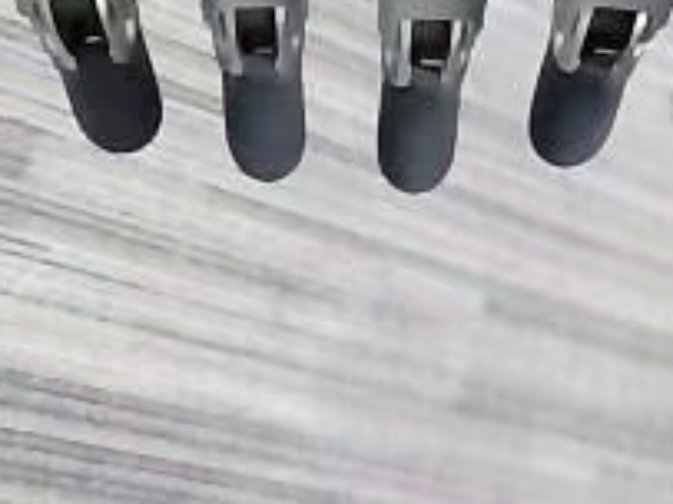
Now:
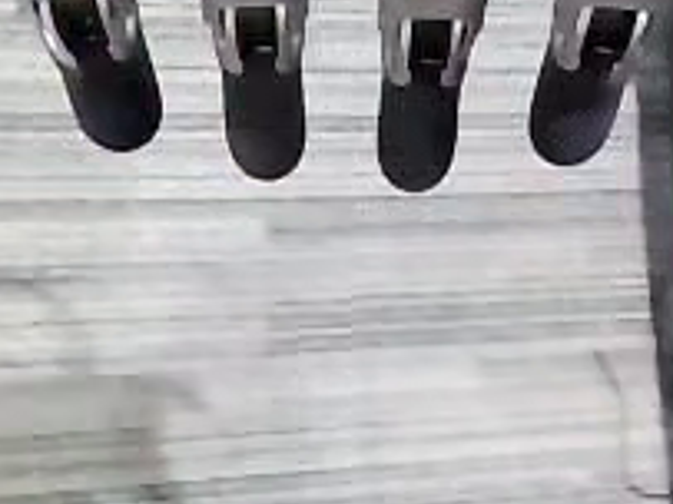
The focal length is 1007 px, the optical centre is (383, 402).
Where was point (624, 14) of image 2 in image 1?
on the gripper
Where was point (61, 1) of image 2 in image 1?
on the gripper
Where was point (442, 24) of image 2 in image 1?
on the gripper
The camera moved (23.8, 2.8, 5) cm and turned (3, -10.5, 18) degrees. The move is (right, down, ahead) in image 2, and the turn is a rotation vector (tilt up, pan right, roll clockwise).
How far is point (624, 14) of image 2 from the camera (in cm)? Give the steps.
Match in image 1: it moves with the camera, so can't triangulate
Depth ≈ 13.0 cm
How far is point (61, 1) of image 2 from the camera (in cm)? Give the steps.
Match in image 1: it moves with the camera, so can't triangulate
Depth ≈ 13.0 cm
